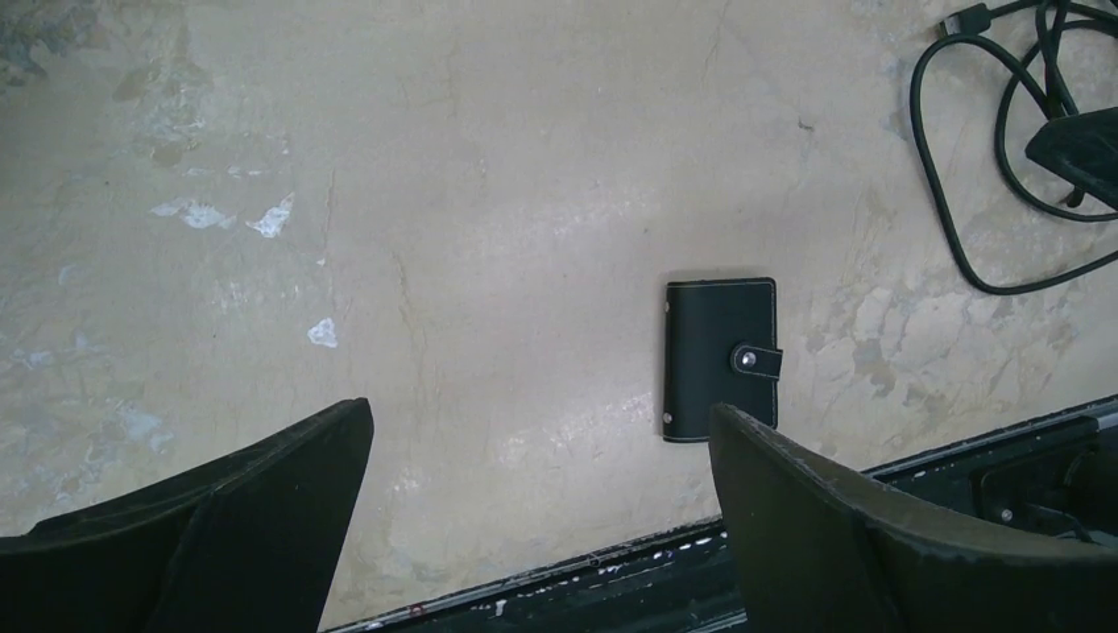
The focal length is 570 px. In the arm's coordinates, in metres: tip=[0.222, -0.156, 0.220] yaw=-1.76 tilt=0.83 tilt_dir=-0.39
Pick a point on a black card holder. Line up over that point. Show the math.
Black card holder: at (724, 355)
Where the gripper would land: (481, 348)
Offset right in the image: about 0.156 m
Offset up in the image: about -0.005 m
Image right, in the arm's axes = (cos(yaw), sin(yaw)) = (cos(-1.76), sin(-1.76)) = (-0.188, -0.982)
Image up, in the arm's axes = (-sin(yaw), cos(yaw)) = (0.982, -0.188)
Move = offset right * image right + offset up * image up = 0.156 * (-0.188, -0.982) + (-0.005) * (0.982, -0.188) = (-0.034, -0.152) m
New position = tip + move = (0.222, -0.156) + (-0.034, -0.152) = (0.188, -0.308) m
Length of the move = sqrt((-0.034)^2 + (-0.152)^2) = 0.156 m
Lined up before the move (within 0.02 m)? 0.156 >= 0.02, so no
